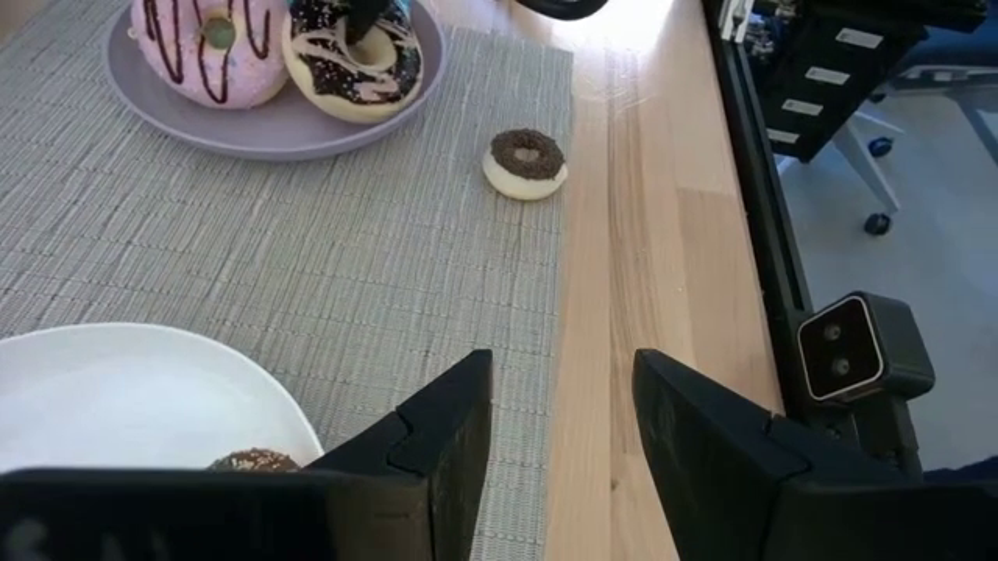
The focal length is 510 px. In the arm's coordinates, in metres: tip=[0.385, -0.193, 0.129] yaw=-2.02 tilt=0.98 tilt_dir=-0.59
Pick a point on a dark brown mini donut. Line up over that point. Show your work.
Dark brown mini donut: pixel (526, 162)
Going straight down, the gripper lands at: (468, 503)
Offset right in the image ≈ 0.023 m
Offset up in the image ≈ 0.182 m
Image right, in the arm's axes = (cos(yaw), sin(yaw)) = (cos(-2.02), sin(-2.02)) = (-0.434, -0.901)
Image up, in the arm's axes = (-sin(yaw), cos(yaw)) = (0.901, -0.434)
Move = offset right × image right + offset up × image up = 0.023 × (-0.434, -0.901) + 0.182 × (0.901, -0.434) = (0.154, -0.100) m
Target = tip + move = (0.385, -0.193) + (0.154, -0.100) = (0.539, -0.293) m
Distance to move = √(0.154² + (-0.100)²) = 0.184 m
Lined up before moving (within 0.02 m)? 0.184 ≥ 0.02, so no
